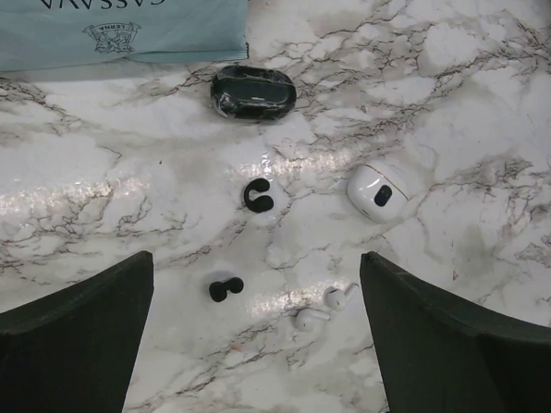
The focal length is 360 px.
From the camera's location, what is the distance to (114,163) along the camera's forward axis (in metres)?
0.262

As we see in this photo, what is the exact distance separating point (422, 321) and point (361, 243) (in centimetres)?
23.7

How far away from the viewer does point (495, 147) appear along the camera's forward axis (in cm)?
37.1

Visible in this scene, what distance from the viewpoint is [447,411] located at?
7.6 centimetres

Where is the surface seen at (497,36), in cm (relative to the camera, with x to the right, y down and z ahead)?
(23.1, -17.7, 37.8)

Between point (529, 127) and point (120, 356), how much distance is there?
44.1 cm

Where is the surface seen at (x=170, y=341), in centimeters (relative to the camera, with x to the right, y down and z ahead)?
(-7.9, 10.2, 26.9)

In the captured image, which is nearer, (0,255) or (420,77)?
(0,255)

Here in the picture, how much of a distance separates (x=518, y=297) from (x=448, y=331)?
375mm

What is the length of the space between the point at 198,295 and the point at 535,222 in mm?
358

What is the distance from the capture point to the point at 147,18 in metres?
0.215

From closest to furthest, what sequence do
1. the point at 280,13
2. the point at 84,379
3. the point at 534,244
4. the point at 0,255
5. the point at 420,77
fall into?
the point at 84,379, the point at 0,255, the point at 280,13, the point at 420,77, the point at 534,244

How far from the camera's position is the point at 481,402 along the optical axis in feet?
0.212

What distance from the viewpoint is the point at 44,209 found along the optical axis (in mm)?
248

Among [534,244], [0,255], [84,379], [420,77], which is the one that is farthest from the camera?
[534,244]

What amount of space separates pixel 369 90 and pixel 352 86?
17mm

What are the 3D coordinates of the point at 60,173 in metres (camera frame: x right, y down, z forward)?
(-0.151, -0.023, 0.252)

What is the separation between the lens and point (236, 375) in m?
0.283

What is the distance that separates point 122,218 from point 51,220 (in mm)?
47

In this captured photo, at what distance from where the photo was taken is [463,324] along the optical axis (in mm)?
74

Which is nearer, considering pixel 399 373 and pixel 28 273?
pixel 399 373

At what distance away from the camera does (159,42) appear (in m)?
0.237
